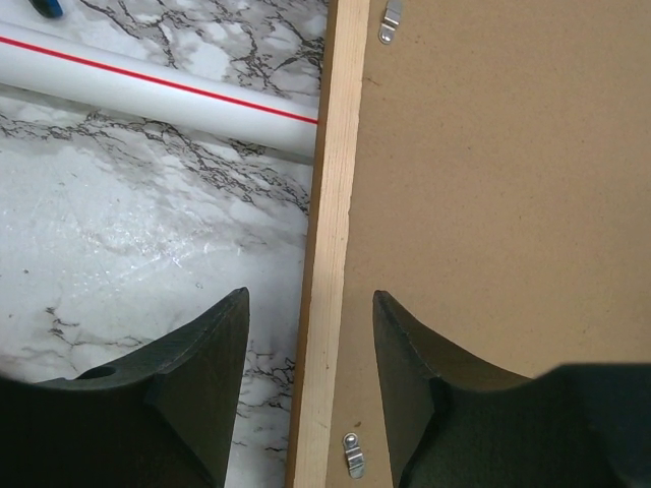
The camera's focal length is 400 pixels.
Lateral shift needed to align the end effector with the small metal clip at [351, 441]? (Unit: millimetres) Tell me briefly.
About 17 millimeters right.

Would a 200 millimeters advance of the TCP along its approach vector fall short of the white pipe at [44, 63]?
No

State the lateral offset of the white pipe with respect to the gripper tips. (Unit: millimetres) Tell me briefly.
Roughly 113 millimeters left for the white pipe.

